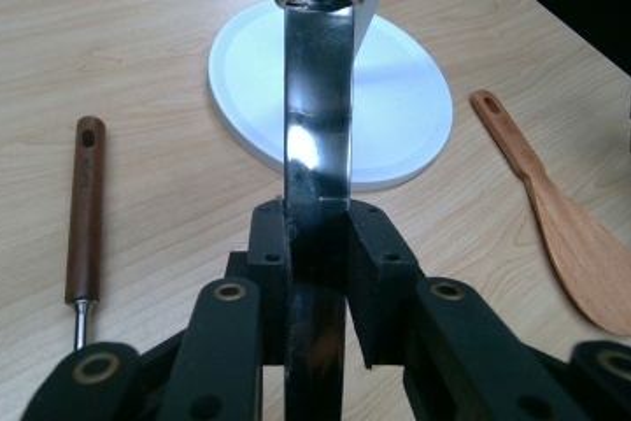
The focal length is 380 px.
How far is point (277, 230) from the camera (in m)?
0.09
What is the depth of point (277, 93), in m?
0.30
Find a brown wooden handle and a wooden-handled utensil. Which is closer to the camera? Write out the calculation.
Brown wooden handle: at (85, 225), depth ≈ 21.6 cm
Wooden-handled utensil: at (602, 272), depth ≈ 27.4 cm
Compare the depths: 21.6 < 27.4
Answer: brown wooden handle
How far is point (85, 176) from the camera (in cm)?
23.0
